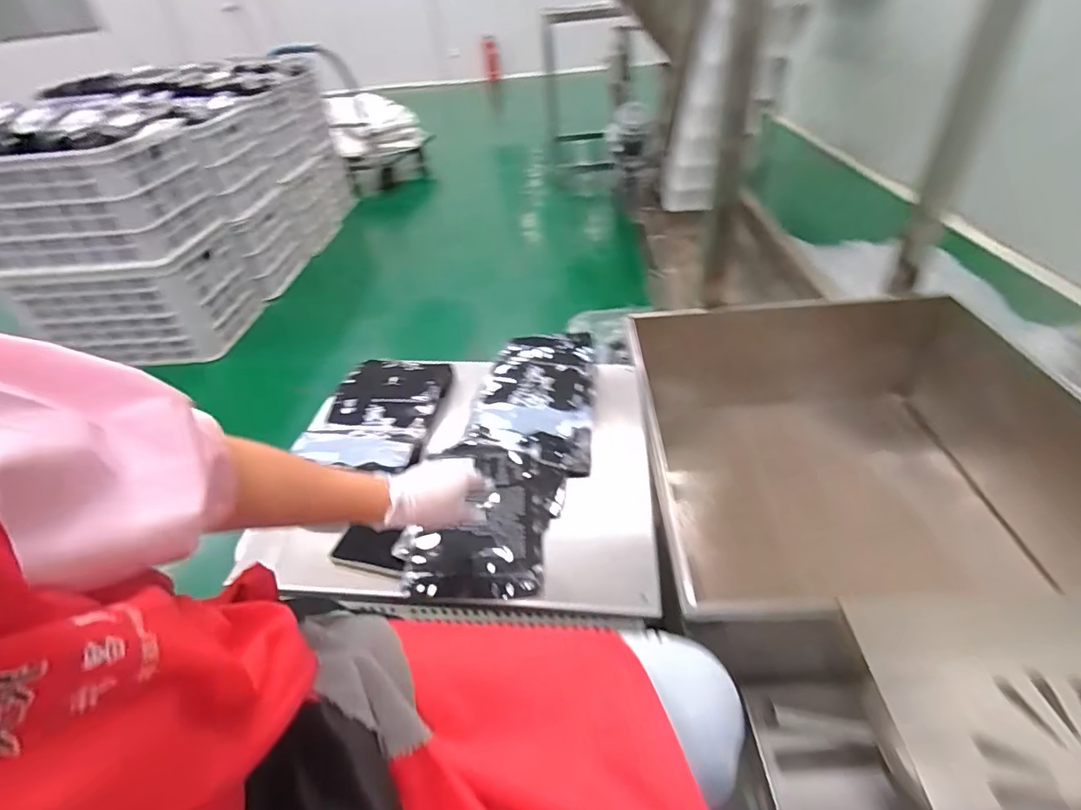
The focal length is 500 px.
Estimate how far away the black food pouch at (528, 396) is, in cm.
89.7
